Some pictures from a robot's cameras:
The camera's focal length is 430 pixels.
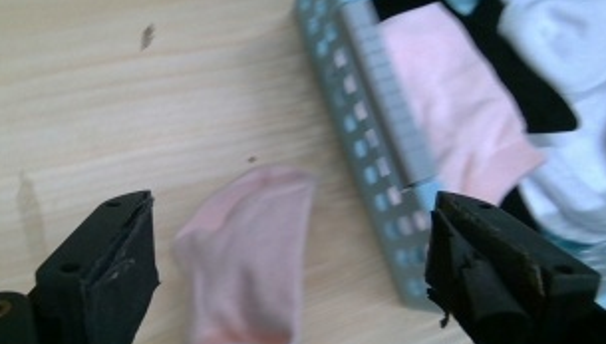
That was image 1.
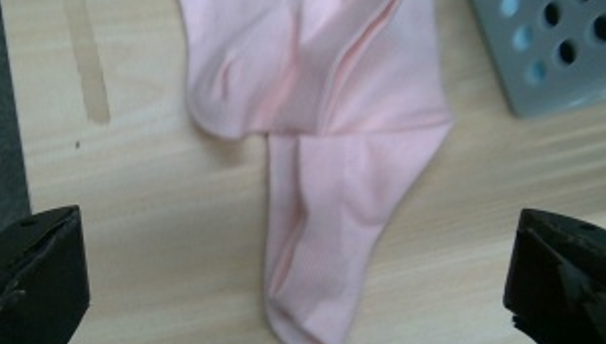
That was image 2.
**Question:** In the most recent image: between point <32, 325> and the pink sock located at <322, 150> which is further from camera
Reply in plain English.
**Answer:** Between point <32, 325> and the pink sock located at <322, 150>, the object deeper in the scene is the pink sock located at <322, 150>.

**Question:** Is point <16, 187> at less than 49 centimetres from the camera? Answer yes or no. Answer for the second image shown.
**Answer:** no

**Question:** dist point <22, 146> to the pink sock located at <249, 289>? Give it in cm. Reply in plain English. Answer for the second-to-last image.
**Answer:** The 3D distance between point <22, 146> and the pink sock located at <249, 289> comes to 14.0 centimetres.

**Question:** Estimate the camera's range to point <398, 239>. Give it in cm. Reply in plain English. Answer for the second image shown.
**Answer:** Point <398, 239> appears at a camera distance of 18.1 centimetres.

